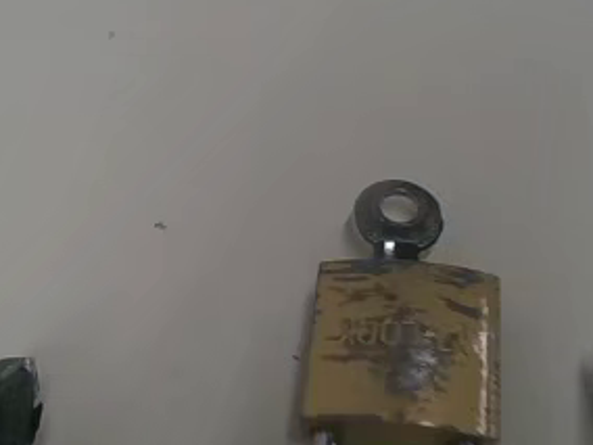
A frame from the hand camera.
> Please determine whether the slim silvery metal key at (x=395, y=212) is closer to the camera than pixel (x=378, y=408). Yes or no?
No
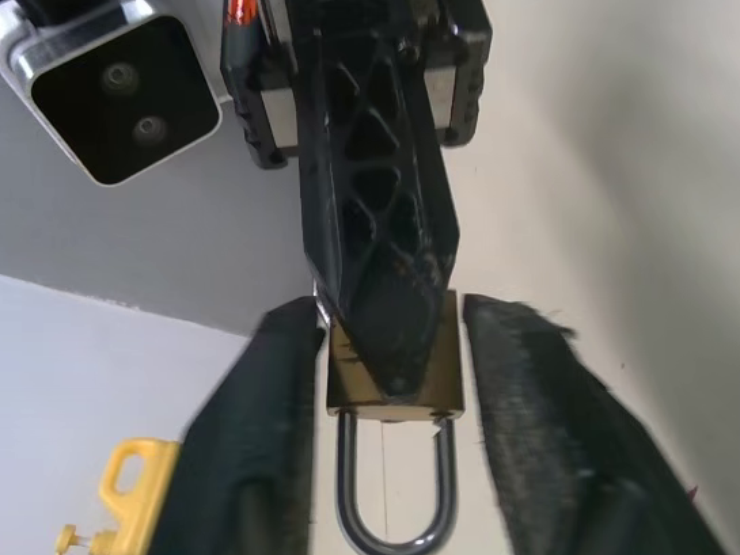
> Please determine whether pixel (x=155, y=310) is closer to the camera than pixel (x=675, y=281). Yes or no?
No
